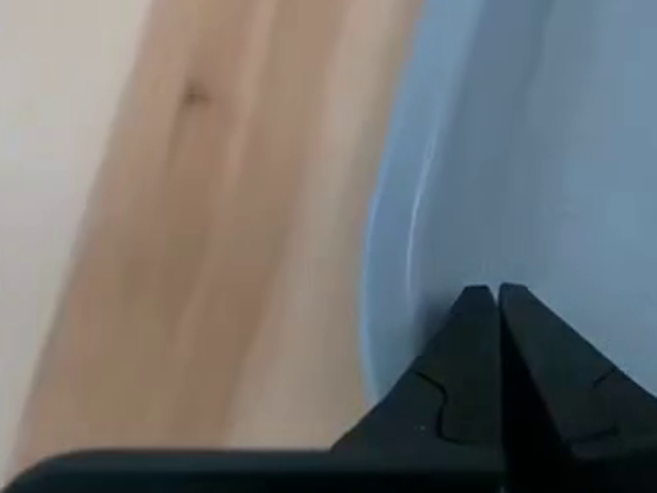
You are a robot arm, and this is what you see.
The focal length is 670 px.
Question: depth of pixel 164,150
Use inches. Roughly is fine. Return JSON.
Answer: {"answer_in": 4}

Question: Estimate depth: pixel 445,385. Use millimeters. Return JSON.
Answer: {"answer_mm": 69}

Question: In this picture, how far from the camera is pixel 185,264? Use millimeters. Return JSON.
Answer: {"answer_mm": 111}

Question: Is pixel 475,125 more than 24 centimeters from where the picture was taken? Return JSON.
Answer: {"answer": false}

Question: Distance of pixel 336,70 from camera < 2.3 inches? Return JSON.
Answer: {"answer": false}

